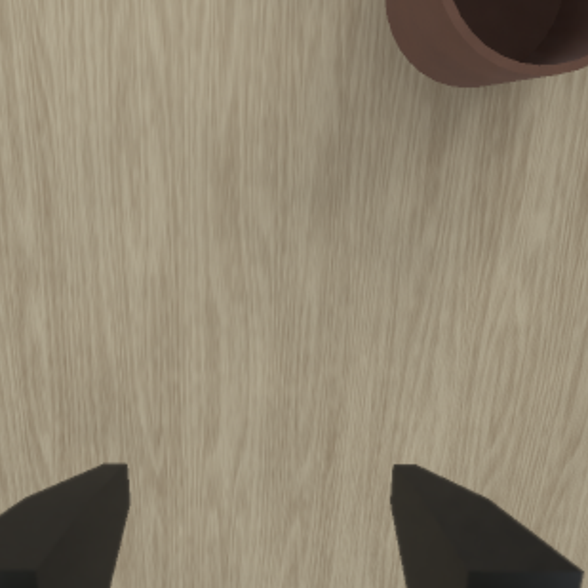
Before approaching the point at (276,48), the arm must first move 0.5 cm right and 11.2 cm up.
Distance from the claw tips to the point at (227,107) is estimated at 18.1 cm.
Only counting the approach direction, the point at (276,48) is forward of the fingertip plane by 15.7 cm.
